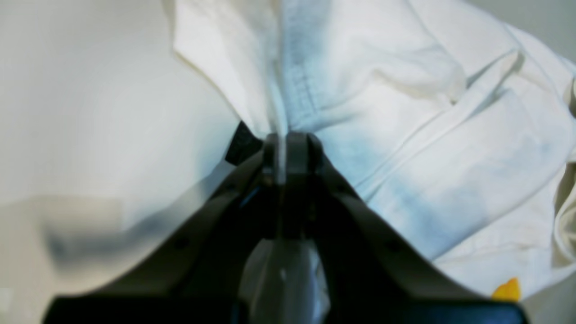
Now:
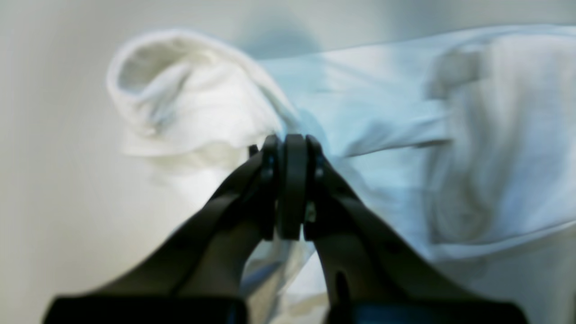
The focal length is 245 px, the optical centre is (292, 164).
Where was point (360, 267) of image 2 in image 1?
on the gripper
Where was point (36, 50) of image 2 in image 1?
out of view
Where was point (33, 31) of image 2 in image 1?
out of view
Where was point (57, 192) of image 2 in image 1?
out of view
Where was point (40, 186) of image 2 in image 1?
out of view
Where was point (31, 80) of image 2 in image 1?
out of view
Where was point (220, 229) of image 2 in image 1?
on the gripper
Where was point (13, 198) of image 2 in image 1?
out of view
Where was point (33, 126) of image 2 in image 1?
out of view
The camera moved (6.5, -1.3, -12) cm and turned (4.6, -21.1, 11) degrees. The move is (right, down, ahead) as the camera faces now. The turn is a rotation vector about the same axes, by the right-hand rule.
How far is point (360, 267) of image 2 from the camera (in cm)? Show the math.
Same point in image 1: it moves with the camera, so can't triangulate
Estimated depth ≈ 6.3 cm
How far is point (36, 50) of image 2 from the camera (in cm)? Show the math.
Same point in image 1: out of view, so can't triangulate
Estimated depth ≈ 20.9 cm
